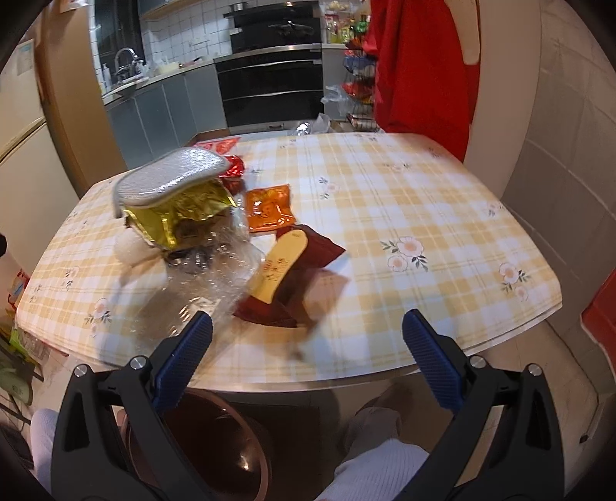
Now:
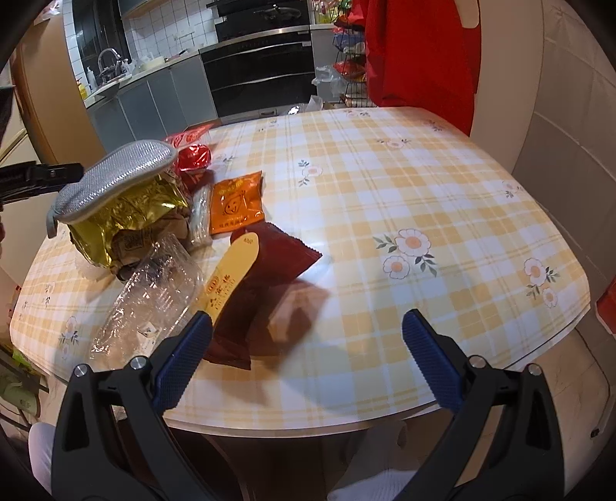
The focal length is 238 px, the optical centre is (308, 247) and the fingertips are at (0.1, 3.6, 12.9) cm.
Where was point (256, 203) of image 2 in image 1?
[287, 210]
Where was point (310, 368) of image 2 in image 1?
[336, 332]
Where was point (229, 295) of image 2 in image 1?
[286, 271]
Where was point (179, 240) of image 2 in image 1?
[232, 233]
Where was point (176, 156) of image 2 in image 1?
[228, 165]
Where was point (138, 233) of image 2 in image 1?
[193, 224]
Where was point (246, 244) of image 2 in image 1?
[294, 237]
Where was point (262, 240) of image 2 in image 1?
[307, 235]
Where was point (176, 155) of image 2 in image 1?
[228, 164]
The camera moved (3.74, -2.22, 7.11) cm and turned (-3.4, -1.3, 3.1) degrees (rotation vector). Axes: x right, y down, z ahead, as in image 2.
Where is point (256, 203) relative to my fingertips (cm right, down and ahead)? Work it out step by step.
Match in image 1: (287, 210)
Lens distortion: small
Without the rotation = (287, 210) rotated by (3.4, 1.3, -3.1) degrees = (290, 197)
Parallax in x = 290 - 256 = 34 px
Pixels from centre = 290 - 308 = -18 px
Depth = (focal length * move right - pixels from centre * move ahead) / parallax = (238 * 3.74 - (-18) * 7.11) / 34 = (890.12 - (-127.98)) / 34 = 1018.1 / 34 = 29.9 cm
Right of the camera ~ -6.7 cm
Down from the camera ~ -5.6 cm
Offset = (right, down, depth) - fingertips = (-6.7, -5.6, 29.9) - (0.1, 3.6, 12.9) = (-6.8, -9.2, 17.0) cm
Would closing now pinch that exact spot? no
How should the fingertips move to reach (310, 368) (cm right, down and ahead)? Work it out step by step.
Match in image 1: (336, 332)
Lens distortion: too large to triangulate
Depth ~ 17.0 cm
Right of the camera ~ 0.2 cm
Down from the camera ~ 9.6 cm
Offset = (right, down, depth) - fingertips = (0.2, 9.6, 17.0) - (0.1, 3.6, 12.9) = (0.1, 6.0, 4.1) cm
Would closing now pinch that exact spot? no
